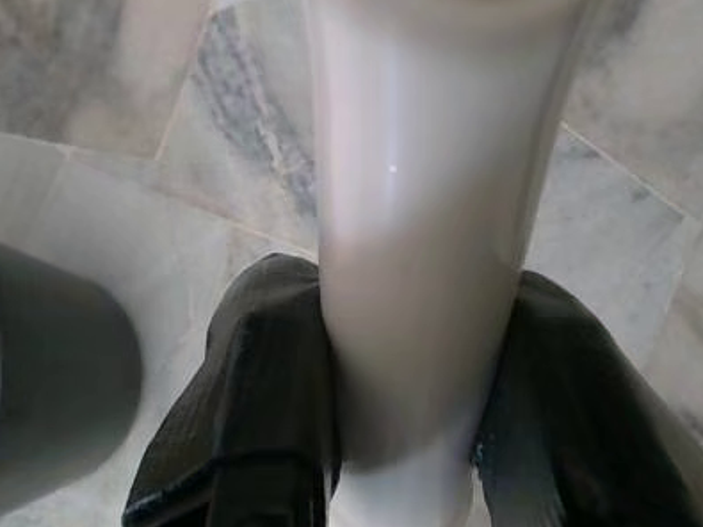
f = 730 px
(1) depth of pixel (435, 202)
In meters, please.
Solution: roughly 0.064 meters
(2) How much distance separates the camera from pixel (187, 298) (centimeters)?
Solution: roughly 75.2 centimeters
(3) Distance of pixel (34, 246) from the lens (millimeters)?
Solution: roughly 792 millimeters
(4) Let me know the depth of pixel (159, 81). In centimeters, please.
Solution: roughly 80.1 centimeters
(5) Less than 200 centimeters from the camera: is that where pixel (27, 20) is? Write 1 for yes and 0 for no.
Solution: 1
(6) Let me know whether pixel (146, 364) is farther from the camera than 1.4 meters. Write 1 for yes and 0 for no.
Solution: 0
